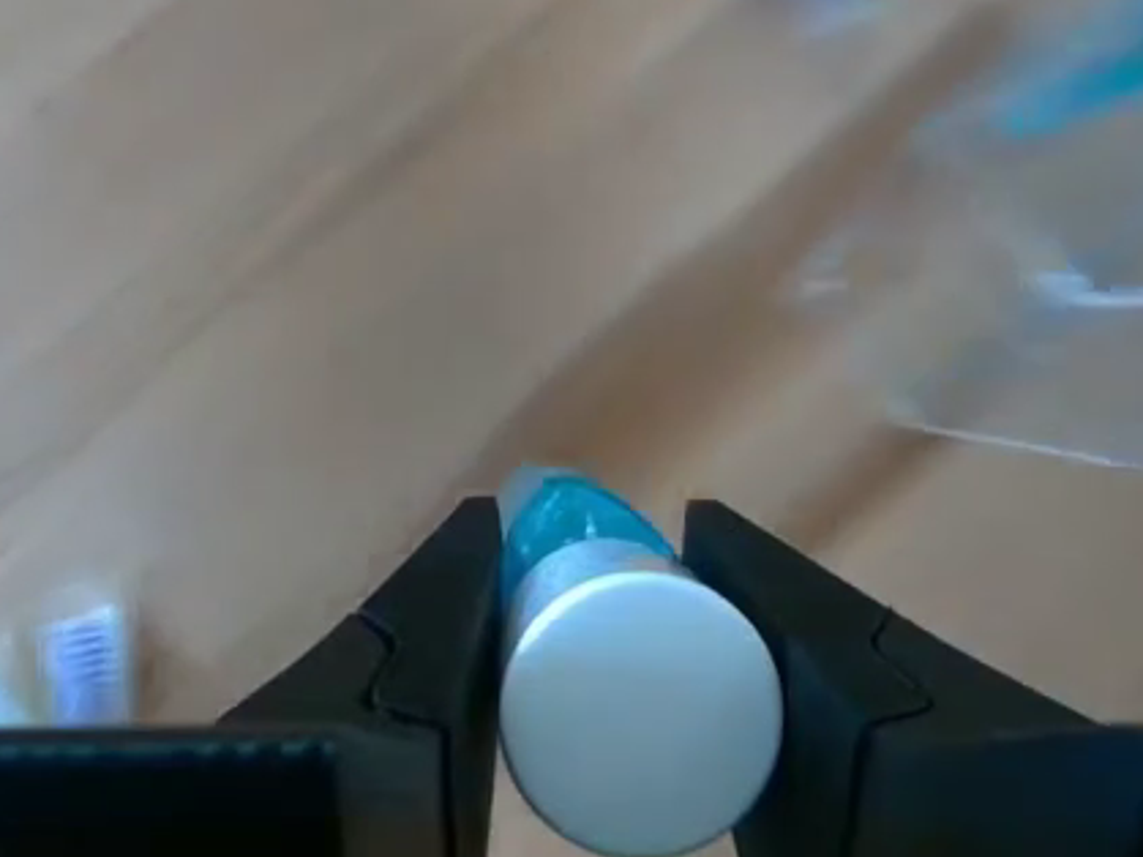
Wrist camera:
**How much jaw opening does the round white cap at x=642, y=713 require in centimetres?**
2.2 cm.

